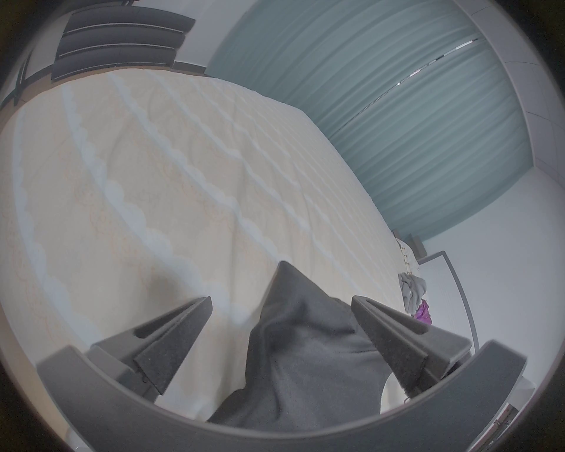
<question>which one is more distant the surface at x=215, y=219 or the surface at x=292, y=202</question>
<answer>The surface at x=292, y=202.</answer>
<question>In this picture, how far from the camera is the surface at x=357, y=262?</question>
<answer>Roughly 0.323 m.</answer>
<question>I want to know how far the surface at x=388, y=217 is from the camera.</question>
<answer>Roughly 1.541 m.</answer>
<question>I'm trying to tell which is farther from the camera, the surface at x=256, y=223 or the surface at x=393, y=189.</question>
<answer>The surface at x=393, y=189.</answer>
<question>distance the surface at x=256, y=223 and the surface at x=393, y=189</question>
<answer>Roughly 1.726 m.</answer>
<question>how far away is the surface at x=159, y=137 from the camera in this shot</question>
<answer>Roughly 0.122 m.</answer>
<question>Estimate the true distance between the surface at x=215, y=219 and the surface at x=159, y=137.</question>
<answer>Roughly 0.113 m.</answer>
